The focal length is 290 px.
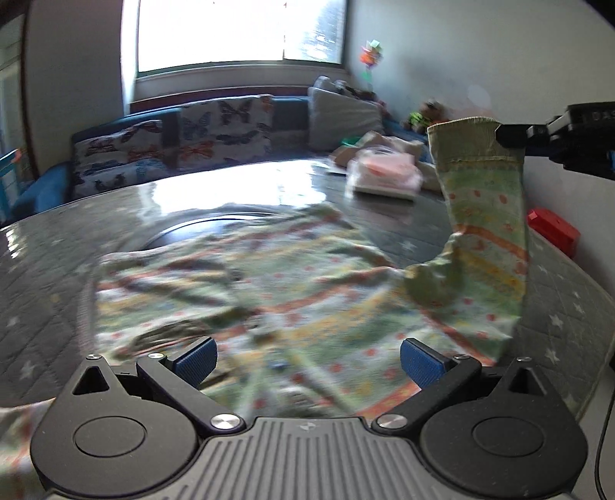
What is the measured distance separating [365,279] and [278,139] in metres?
1.949

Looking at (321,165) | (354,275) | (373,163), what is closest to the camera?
(354,275)

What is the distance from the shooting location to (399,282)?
30.0 cm

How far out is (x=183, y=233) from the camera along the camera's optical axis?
15.42 inches

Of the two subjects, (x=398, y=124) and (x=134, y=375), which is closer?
(x=134, y=375)

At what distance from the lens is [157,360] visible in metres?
0.089

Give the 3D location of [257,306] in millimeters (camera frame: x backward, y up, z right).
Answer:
(-284, -38, -53)

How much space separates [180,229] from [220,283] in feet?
0.502

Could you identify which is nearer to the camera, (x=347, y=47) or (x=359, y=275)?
(x=359, y=275)

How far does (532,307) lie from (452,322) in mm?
159

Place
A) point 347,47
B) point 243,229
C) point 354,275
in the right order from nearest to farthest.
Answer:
point 354,275 < point 243,229 < point 347,47

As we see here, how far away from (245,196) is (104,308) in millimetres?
315

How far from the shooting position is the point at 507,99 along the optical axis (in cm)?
129.2

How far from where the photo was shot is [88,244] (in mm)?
359

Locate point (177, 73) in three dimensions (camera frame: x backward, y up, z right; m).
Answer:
(-1.984, 1.820, -1.236)

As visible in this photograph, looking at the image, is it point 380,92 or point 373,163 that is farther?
point 380,92

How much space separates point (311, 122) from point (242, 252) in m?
1.958

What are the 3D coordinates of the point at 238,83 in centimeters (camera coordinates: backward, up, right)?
(-229.5, 180.6, -69.5)

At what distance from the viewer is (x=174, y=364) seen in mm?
96

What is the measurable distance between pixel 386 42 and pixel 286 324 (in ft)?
9.687

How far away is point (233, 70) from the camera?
2.210 m

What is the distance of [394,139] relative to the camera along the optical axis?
2.178 ft

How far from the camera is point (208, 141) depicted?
169.8 centimetres
